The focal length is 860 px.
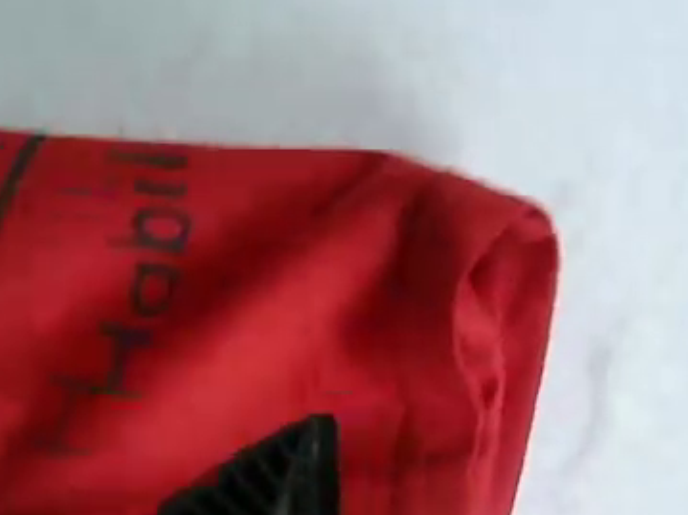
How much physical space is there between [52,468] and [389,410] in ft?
0.266

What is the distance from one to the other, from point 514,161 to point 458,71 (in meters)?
0.026

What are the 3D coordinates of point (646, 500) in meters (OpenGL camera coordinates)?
(0.082, -0.066, -0.227)

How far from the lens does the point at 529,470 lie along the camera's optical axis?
0.744ft

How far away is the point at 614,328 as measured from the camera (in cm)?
22.3

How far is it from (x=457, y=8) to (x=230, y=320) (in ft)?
0.312

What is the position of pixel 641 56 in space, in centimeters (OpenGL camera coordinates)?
(7.4, 5.0, -21.7)

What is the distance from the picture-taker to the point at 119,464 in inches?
8.02

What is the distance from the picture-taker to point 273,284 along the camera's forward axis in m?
0.203

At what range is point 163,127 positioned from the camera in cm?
22.2

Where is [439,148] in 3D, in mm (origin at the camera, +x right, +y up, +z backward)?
(24, 28, -221)

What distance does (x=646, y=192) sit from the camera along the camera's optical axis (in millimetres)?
220

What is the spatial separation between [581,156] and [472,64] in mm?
36

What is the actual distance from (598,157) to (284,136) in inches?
3.14

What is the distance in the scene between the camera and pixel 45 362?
20.9 centimetres

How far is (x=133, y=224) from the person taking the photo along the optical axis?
0.210 meters

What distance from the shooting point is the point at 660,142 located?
8.62 inches

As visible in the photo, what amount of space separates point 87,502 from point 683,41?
18.4 cm
